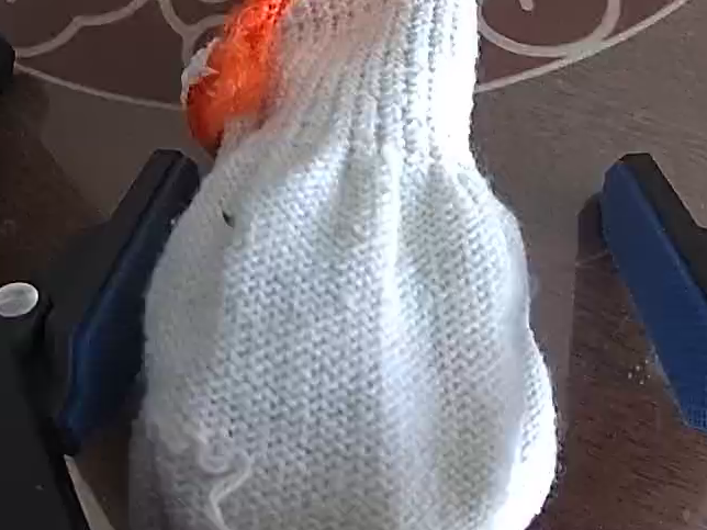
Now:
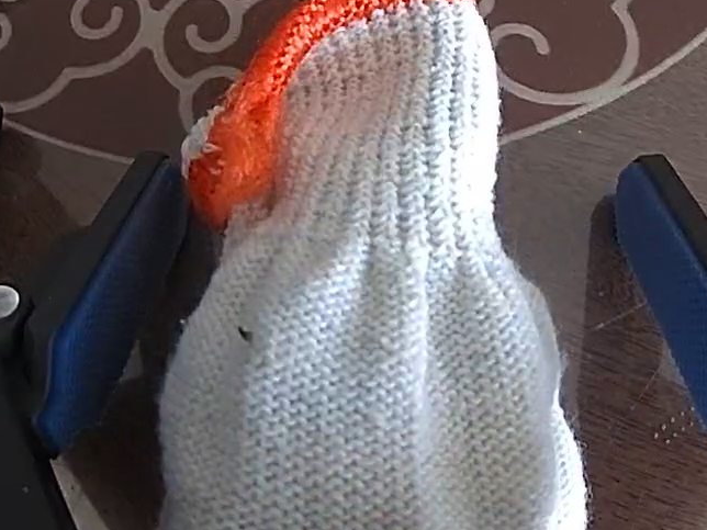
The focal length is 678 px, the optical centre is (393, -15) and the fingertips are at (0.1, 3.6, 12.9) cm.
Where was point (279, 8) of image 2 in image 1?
out of view
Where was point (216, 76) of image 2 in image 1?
[218, 24]
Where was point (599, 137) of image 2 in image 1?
[579, 88]
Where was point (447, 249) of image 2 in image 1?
[421, 156]
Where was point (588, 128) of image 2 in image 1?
[569, 79]
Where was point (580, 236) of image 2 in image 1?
[566, 212]
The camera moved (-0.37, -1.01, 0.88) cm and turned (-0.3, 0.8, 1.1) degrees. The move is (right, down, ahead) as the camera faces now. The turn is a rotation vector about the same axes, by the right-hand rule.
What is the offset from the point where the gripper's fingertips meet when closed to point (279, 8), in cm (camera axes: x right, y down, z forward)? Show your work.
Same point in image 1: out of view, so can't triangulate
Depth by eye ≈ 14.6 cm
Right of the camera = (x - centre x) · depth / focal length = (279 - 393) · 14.6 / 678 = -2.5 cm
Down from the camera = (y - centre y) · depth / focal length = (8 - (-15)) · 14.6 / 678 = 0.5 cm
Offset = (right, down, depth) - fingertips = (-2.5, 0.5, 14.6) - (0.1, 3.6, 12.9) = (-2.6, -3.1, 1.7) cm
Would the fingertips close on that exact spot? no
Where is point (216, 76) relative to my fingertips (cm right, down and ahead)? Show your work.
Same point in image 1: (218, 24)
Lens distortion: small
Corrected for the turn = (218, 24) rotated by (0.3, -0.8, -1.1) degrees = (209, 24)
Shift in y = 24 - 76 = -52 px
Pixels from centre = 24 - (-15) = 39 px
Depth = (focal length · move down - pixels from centre · move ahead) / shift = (678 · (-1.01) - 39 · 0.88) / (-52) = (-684.78 - 34.32) / (-52) = -719.1 / (-52) = 13.8 cm
Right of the camera = (x - centre x) · depth / focal length = (216 - 393) · 13.8 / 678 = -3.6 cm
Down from the camera = (y - centre y) · depth / focal length = (76 - (-15)) · 13.8 / 678 = 1.9 cm
Offset = (right, down, depth) - fingertips = (-3.6, 1.9, 13.8) - (0.1, 3.6, 12.9) = (-3.7, -1.7, 0.9) cm
Would the fingertips close on that exact spot? maybe
